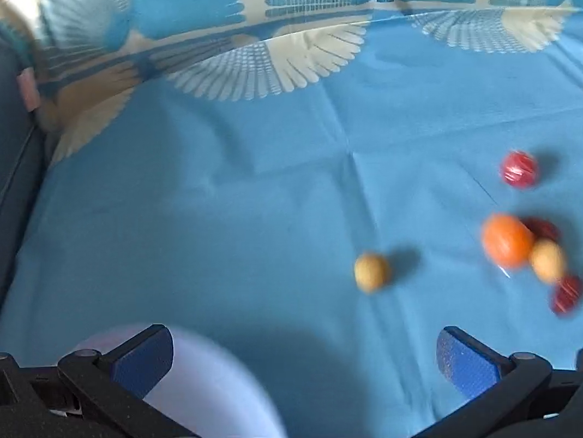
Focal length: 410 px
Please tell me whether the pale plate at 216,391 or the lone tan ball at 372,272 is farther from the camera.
The lone tan ball.
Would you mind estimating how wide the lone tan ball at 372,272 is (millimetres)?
25 millimetres.
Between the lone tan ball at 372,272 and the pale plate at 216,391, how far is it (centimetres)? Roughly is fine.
13 centimetres.
